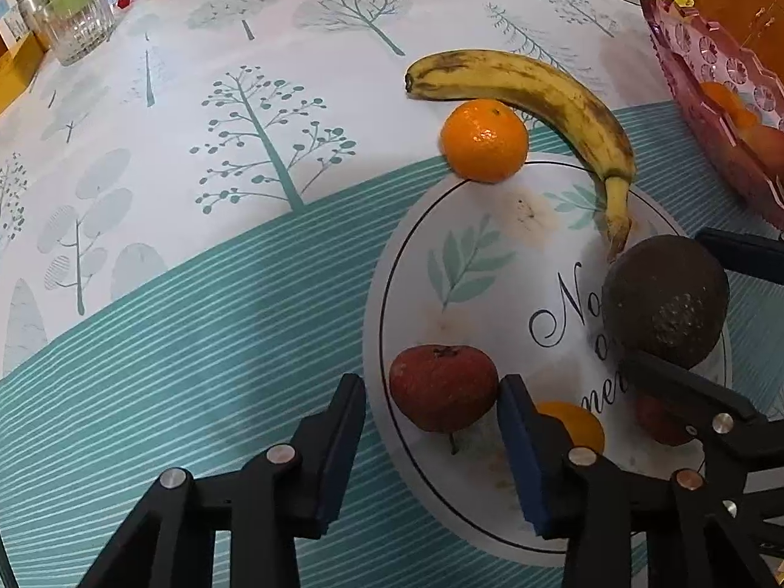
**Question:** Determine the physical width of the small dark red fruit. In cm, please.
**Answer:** That'd be about 3.3 cm.

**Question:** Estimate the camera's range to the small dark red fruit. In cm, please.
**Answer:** Approximately 10.9 cm.

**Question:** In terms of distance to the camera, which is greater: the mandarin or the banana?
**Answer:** The banana sits farther back.

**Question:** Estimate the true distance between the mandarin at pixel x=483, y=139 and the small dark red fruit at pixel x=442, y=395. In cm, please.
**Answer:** That's roughly 10.7 cm.

